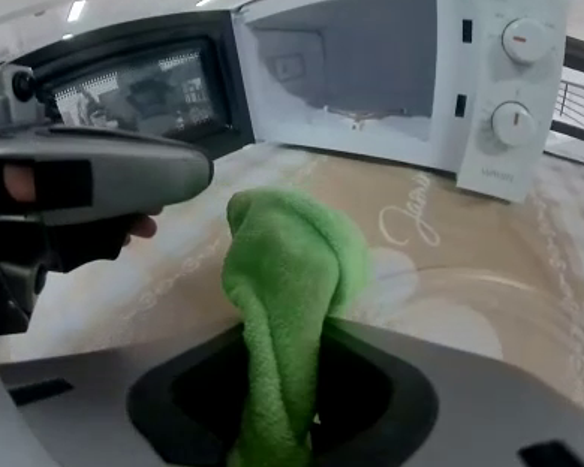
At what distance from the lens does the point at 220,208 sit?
0.270 m

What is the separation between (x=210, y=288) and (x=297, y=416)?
12.1cm

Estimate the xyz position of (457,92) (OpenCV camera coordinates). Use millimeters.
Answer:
(179, -145, 183)

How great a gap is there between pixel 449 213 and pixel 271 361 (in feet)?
0.751

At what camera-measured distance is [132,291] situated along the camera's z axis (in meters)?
0.182

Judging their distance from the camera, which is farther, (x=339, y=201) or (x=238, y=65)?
(x=238, y=65)

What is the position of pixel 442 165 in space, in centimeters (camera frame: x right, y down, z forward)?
(18.7, -8.0, 24.4)

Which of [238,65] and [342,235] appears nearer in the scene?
[342,235]

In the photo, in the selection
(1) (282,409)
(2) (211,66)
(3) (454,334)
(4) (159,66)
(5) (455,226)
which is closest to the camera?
(1) (282,409)

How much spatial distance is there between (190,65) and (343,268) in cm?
35.9

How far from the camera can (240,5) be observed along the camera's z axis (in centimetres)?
24.1

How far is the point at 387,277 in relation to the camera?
0.554ft

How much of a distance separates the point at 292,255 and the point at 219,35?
1.213 feet

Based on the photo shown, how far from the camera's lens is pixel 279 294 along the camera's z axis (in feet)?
0.316

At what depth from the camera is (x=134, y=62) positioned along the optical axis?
214 millimetres

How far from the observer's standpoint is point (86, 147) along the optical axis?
0.204 ft

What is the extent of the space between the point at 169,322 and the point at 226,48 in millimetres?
382

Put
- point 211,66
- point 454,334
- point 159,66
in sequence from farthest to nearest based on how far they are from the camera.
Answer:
point 211,66
point 159,66
point 454,334

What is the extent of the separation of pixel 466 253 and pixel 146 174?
0.771 feet

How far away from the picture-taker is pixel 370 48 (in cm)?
35.1

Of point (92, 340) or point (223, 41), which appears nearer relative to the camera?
point (92, 340)

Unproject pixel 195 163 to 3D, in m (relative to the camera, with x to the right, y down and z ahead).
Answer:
(-0.044, -0.031, 0.095)

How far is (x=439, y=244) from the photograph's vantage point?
0.185m
